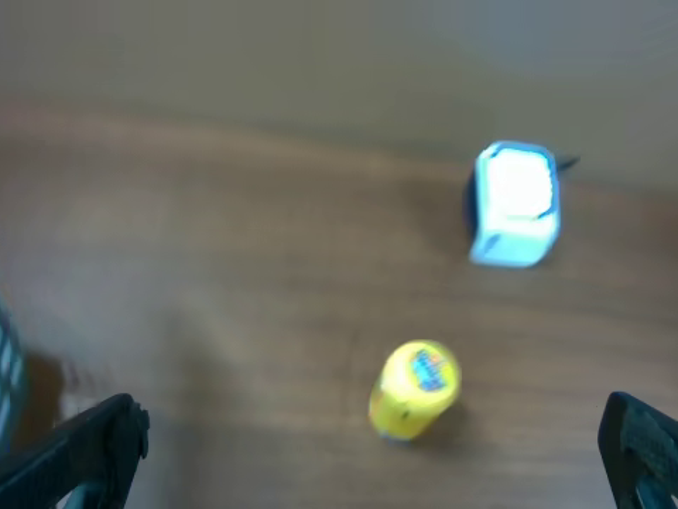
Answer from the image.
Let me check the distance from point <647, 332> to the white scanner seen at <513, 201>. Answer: 222 millimetres.
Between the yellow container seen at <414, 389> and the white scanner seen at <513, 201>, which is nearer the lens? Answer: The yellow container.
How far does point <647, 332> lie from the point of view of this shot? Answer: 507 millimetres.
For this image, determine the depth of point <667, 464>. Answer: 69 millimetres.
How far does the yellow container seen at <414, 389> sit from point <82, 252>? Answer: 363 millimetres.
